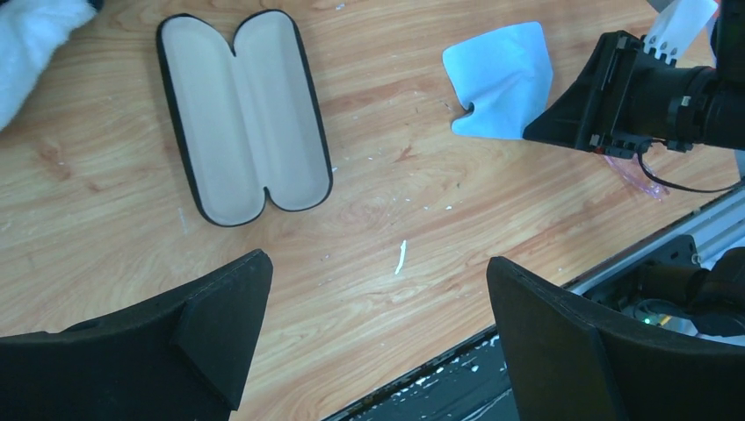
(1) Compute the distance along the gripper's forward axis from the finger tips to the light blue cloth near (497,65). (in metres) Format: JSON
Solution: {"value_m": 0.308}
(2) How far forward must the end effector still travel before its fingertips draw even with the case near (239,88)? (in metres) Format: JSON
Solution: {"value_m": 0.199}
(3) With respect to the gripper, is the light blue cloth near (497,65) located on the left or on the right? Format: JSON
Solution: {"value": "right"}
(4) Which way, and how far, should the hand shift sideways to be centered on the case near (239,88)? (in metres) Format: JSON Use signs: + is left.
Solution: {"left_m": 0.120}
